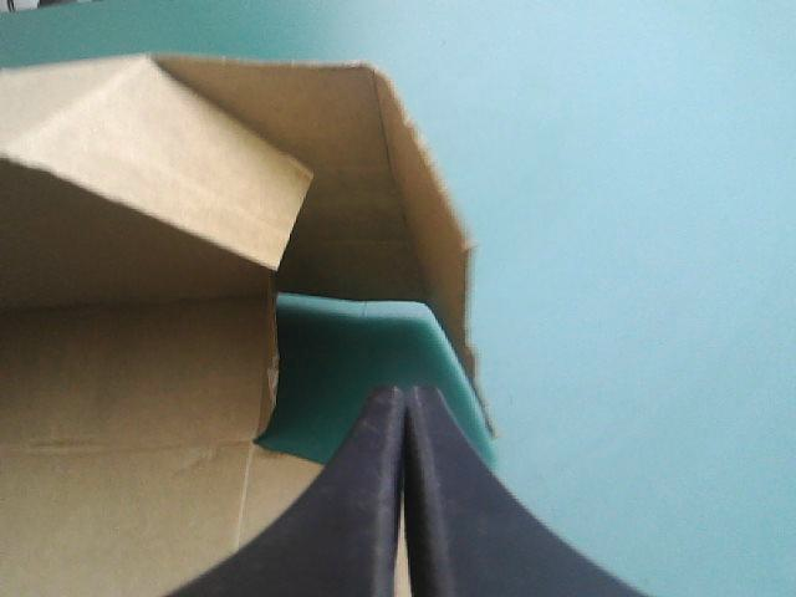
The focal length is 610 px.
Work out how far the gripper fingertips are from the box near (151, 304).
About 31 centimetres.
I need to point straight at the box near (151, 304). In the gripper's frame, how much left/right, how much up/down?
Left: 16 centimetres / down: 8 centimetres.
